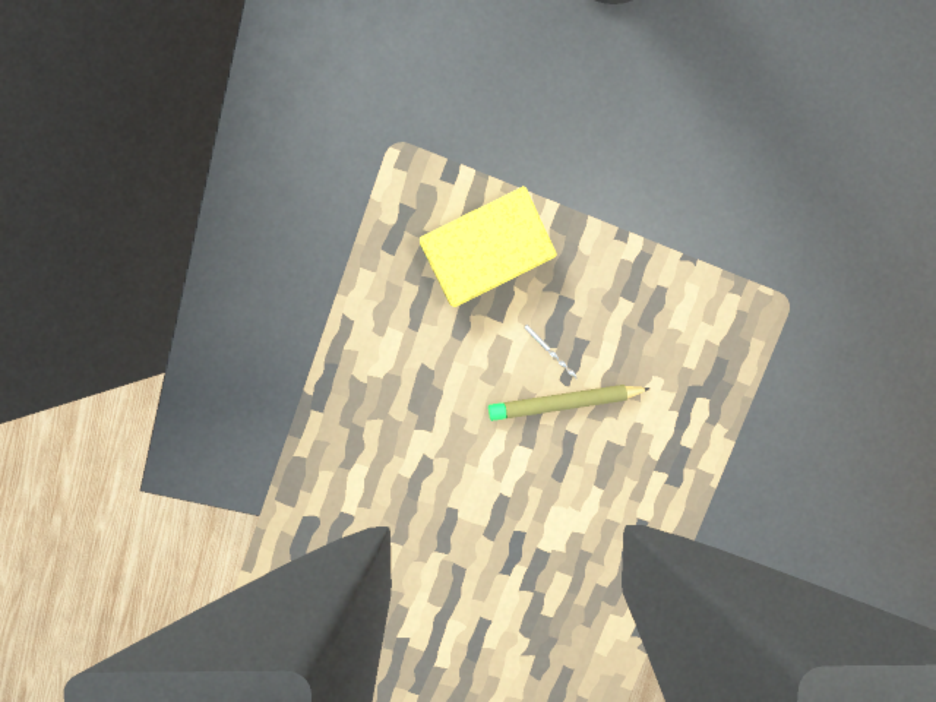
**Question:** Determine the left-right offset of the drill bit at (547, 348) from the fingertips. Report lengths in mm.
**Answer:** right 62 millimeters

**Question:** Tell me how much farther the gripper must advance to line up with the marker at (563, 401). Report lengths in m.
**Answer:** 0.321 meters

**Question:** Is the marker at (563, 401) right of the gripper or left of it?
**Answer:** right

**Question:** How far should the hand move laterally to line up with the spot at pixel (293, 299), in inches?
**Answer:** left 5.8 inches

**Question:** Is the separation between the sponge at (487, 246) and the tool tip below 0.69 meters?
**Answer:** yes

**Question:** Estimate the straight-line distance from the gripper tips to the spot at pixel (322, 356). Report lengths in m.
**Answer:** 0.345 meters

